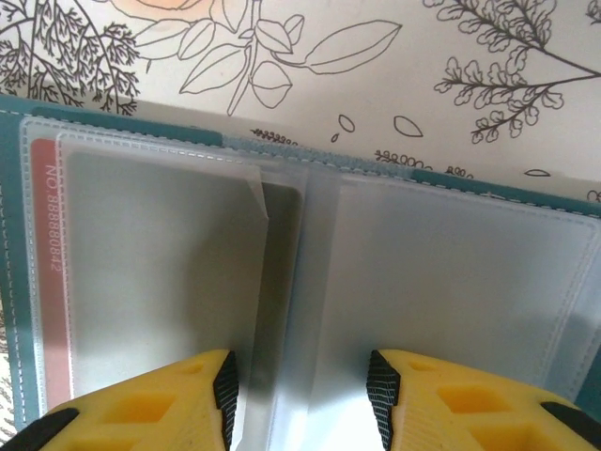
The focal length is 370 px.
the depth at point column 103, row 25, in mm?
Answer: 84
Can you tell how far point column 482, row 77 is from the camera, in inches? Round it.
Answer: 3
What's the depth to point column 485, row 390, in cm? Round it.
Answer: 7
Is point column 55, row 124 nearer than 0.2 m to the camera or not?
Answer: yes
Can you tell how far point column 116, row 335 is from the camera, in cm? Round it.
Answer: 10
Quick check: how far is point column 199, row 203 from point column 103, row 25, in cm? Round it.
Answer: 5
